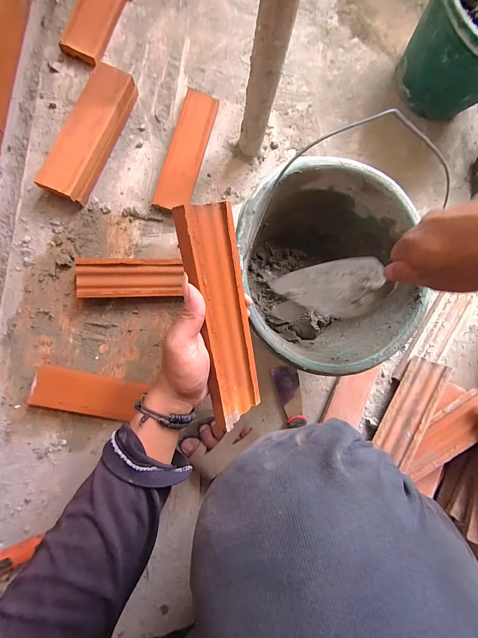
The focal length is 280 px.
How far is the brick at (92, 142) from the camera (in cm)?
46.4
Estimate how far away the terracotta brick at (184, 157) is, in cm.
49.8
